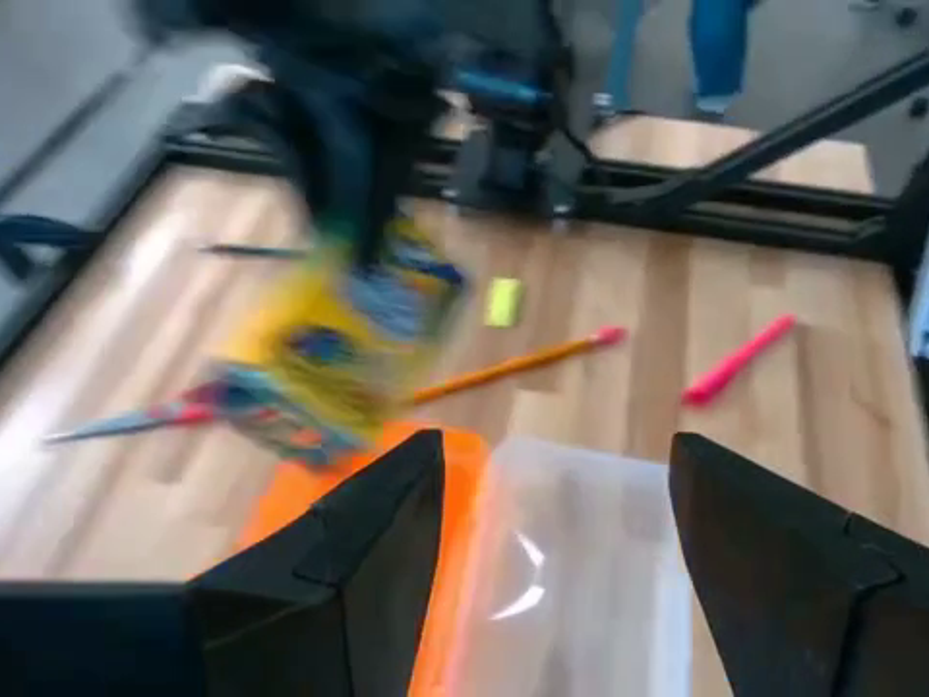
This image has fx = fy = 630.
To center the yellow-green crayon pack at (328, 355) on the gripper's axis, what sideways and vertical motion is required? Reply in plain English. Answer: You'd move 82 millimetres to the left and 28 millimetres down.
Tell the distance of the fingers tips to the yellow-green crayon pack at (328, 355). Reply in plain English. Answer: The gap is 158 millimetres.
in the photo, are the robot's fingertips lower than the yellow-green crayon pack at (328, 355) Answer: Yes.
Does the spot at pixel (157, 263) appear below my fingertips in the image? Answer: No.
